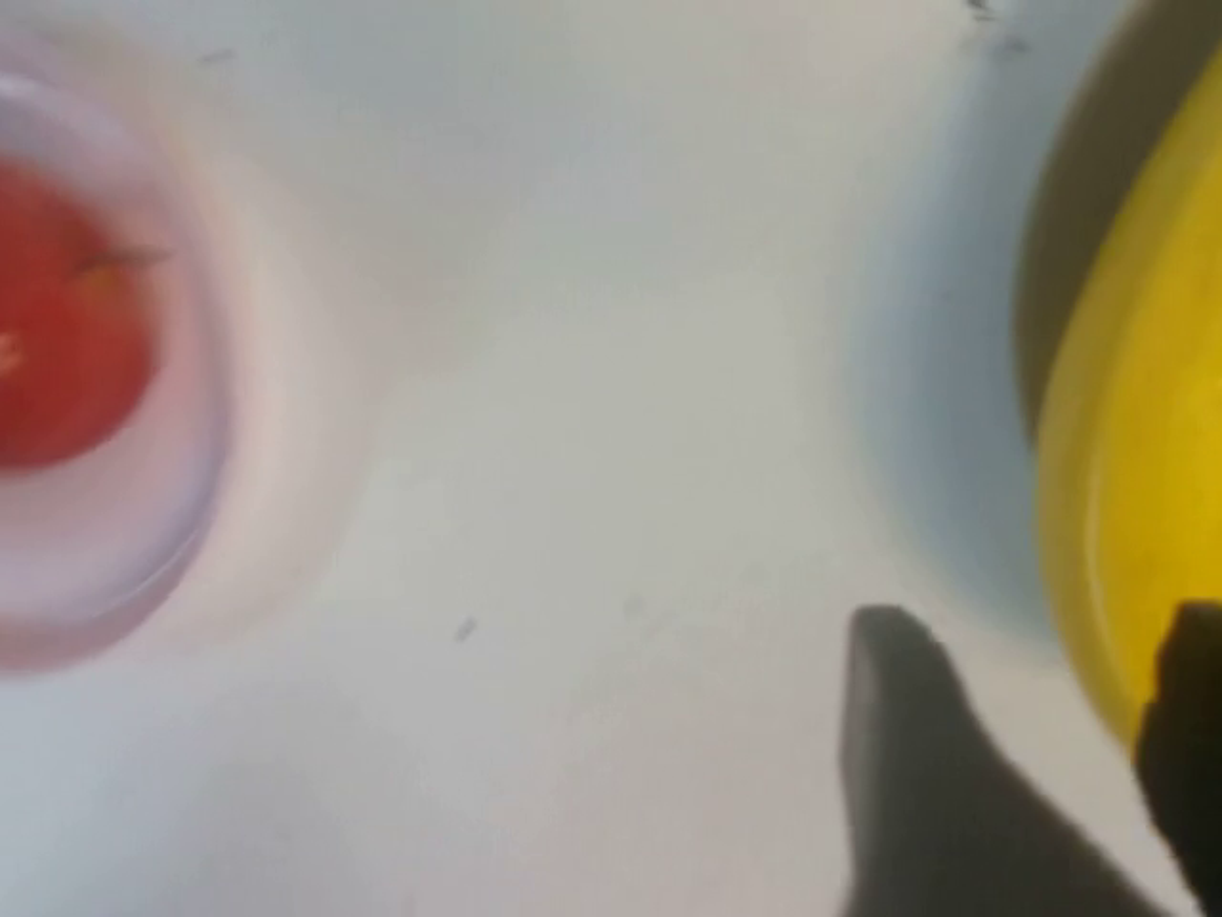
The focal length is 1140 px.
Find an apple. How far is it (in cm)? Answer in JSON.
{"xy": [58, 325], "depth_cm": 29.4}
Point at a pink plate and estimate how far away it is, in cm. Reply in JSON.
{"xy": [115, 554], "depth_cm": 31.5}
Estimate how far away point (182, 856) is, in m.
0.326
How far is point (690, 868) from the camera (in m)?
0.286
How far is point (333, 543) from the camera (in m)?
0.297
